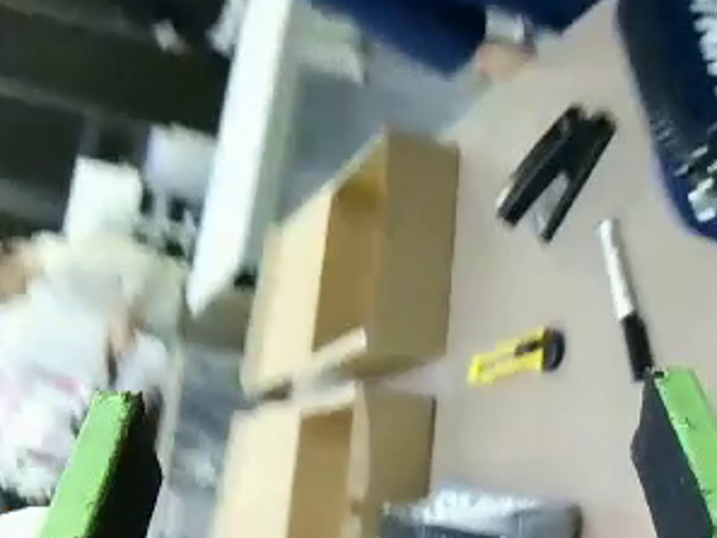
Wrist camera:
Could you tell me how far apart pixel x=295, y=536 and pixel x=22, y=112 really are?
5.73 meters
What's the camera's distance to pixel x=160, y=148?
5.34 meters
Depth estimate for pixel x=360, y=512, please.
0.82 meters
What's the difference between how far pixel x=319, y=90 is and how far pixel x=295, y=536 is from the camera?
3.67 meters
